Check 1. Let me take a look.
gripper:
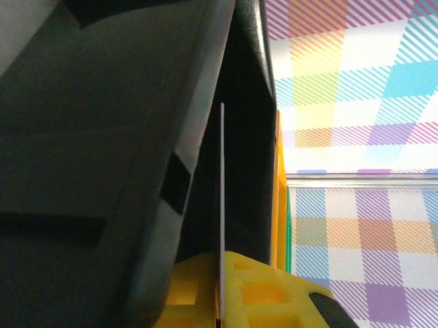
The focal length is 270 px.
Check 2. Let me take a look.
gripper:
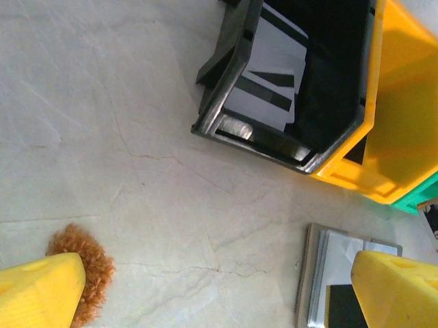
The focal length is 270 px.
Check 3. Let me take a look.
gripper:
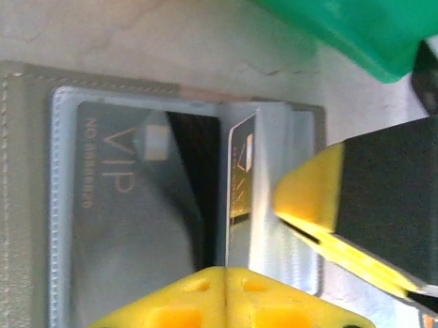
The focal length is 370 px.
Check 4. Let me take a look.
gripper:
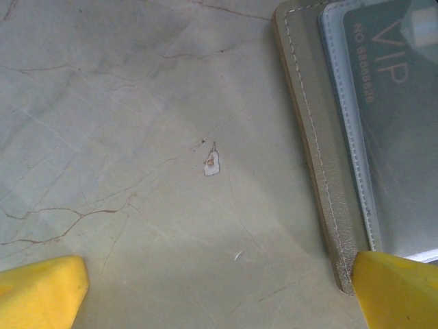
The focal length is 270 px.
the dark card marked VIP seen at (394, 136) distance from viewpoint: 8.8 centimeters
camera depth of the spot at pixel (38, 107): 8.7 centimeters
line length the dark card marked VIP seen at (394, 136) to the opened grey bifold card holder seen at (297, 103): 3.3 centimeters
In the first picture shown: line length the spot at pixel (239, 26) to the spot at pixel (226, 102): 5.0 centimeters
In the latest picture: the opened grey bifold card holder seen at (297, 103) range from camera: 9.0 centimeters
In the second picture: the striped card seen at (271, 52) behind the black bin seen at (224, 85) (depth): 8.2 centimeters
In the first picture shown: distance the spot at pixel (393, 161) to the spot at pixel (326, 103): 32.1 centimeters
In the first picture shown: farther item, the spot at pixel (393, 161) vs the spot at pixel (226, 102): the spot at pixel (393, 161)
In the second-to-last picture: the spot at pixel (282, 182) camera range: 15.8 centimeters
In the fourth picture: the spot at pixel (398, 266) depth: 7.6 centimeters
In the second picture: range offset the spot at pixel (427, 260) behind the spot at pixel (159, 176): 15.4 centimeters
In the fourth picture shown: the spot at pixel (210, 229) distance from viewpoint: 9.6 centimeters
